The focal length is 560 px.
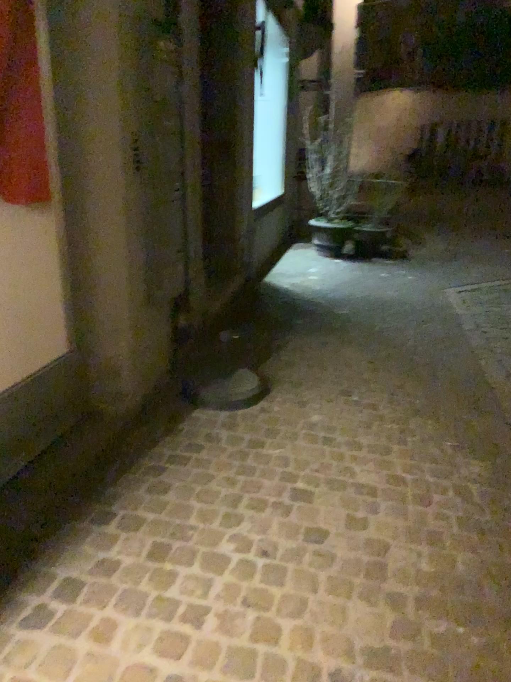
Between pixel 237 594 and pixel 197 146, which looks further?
pixel 197 146

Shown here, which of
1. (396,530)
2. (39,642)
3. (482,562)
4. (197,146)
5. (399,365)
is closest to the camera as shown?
(39,642)

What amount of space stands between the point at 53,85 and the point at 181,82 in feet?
1.89

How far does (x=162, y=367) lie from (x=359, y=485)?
48.4 inches

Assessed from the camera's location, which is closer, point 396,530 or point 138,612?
point 138,612

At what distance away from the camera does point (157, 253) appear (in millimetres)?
2793

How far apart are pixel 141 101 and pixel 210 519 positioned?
5.86 ft

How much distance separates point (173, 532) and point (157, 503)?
18cm

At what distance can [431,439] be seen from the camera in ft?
8.84

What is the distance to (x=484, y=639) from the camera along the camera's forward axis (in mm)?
1604

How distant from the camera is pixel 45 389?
2.37 meters

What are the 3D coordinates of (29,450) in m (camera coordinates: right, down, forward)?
(-0.91, 0.47, 2.28)

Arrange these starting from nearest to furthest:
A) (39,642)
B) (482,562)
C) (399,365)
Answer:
(39,642), (482,562), (399,365)

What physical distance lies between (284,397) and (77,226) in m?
1.37

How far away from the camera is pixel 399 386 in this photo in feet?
10.8

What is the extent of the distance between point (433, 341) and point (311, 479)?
211 cm

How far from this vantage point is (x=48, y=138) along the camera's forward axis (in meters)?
2.44

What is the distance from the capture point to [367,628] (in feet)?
5.34

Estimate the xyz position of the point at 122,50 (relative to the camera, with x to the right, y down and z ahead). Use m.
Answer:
(-0.53, -1.13, 2.26)

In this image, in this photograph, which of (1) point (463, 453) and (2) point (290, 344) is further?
(2) point (290, 344)

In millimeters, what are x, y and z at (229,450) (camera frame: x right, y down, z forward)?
(-114, 518, 2498)

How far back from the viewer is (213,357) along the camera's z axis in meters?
3.46

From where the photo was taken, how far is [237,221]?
16.2 feet
